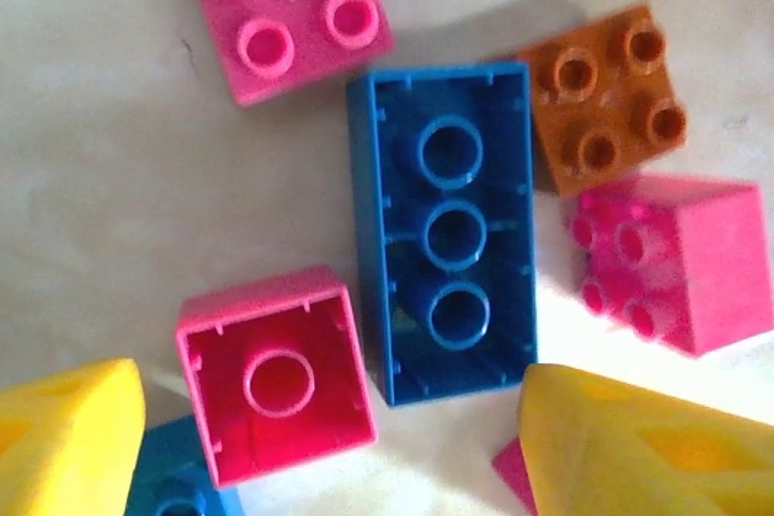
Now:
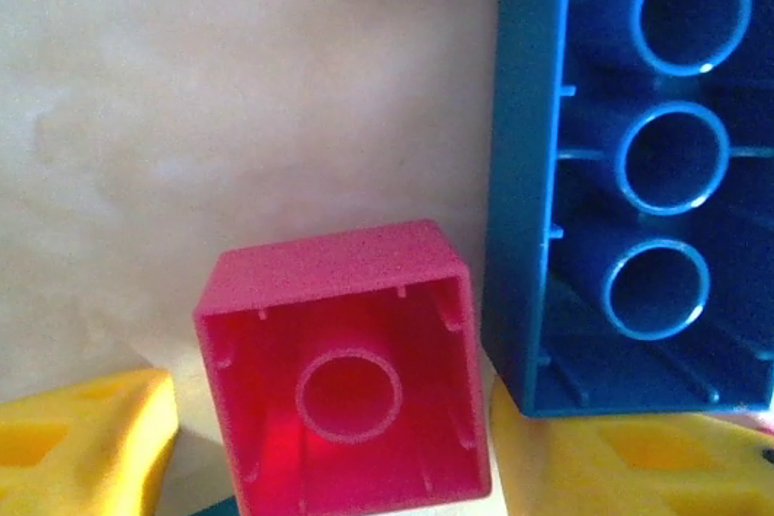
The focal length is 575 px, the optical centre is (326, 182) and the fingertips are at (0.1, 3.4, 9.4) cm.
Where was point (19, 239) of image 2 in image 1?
[7, 279]
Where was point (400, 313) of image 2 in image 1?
[308, 324]
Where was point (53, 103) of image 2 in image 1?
[43, 181]
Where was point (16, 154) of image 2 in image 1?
[12, 216]
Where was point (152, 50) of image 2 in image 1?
[119, 145]
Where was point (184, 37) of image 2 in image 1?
[143, 138]
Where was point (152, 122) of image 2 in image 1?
[116, 196]
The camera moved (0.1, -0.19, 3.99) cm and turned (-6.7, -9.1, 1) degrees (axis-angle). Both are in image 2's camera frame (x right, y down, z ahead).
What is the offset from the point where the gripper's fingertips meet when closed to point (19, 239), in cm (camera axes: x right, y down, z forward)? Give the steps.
Match in image 1: (7, 279)
Lens distortion: small
Corrected for the turn = (7, 279) rotated by (6.7, 9.1, -1) degrees = (122, 211)
Shift in x = 122 − 19 = 103 px
Pixels from centre = 122 − 326 = -204 px
Depth = (focal length × move right − pixels from centre × move ahead) ÷ shift = (575 × 0.1 − (-204) × 3.99) ÷ 103 = (57.5 − (-813.96)) ÷ 103 = 871.46 ÷ 103 = 8.5 cm
Right of the camera = (x − centre x) × depth ÷ focal length = (19 − 326) × 8.5 ÷ 575 = -4.5 cm
Down from the camera = (y − centre y) × depth ÷ focal length = (239 − 182) × 8.5 ÷ 575 = 0.8 cm
From the fingertips = (right, down, depth) − fingertips = (-4.5, 0.8, 8.5) − (0.1, 3.4, 9.4) = (-4.6, -2.6, -0.9) cm
Between the fingers? no
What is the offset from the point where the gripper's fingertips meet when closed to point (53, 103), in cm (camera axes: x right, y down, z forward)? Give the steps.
Match in image 1: (43, 181)
Lens distortion: small
Corrected for the turn = (43, 181) rotated by (6.7, 9.1, -1) degrees = (147, 119)
Shift in x = 147 − 53 = 94 px
Pixels from centre = 147 − 326 = -179 px
Depth = (focal length × move right − pixels from centre × move ahead) ÷ shift = (575 × 0.1 − (-179) × 3.99) ÷ 94 = (57.5 − (-714.21)) ÷ 94 = 771.71 ÷ 94 = 8.2 cm
Right of the camera = (x − centre x) × depth ÷ focal length = (53 − 326) × 8.2 ÷ 575 = -3.9 cm
Down from the camera = (y − centre y) × depth ÷ focal length = (103 − 182) × 8.2 ÷ 575 = -1.1 cm
From the fingertips = (right, down, depth) − fingertips = (-3.9, -1.1, 8.2) − (0.1, 3.4, 9.4) = (-4.0, -4.5, -1.2) cm
Between the fingers? no
